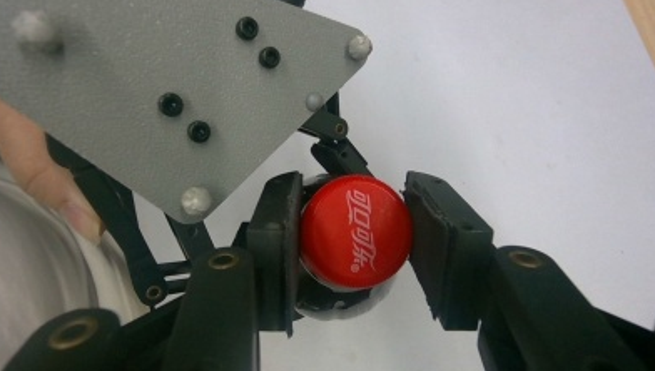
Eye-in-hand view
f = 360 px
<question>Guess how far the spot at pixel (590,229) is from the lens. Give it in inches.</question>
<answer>About 12 in.</answer>
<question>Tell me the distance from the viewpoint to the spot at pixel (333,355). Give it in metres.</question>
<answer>About 0.28 m.</answer>
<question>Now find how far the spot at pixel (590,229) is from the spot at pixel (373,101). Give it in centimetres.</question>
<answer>I'd say 22 cm.</answer>
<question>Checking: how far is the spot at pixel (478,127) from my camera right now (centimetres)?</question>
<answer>Somewhere near 32 cm.</answer>
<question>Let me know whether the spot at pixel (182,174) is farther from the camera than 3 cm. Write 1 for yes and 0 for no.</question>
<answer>1</answer>
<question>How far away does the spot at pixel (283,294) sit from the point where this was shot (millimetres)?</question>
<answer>Somewhere near 92 mm.</answer>
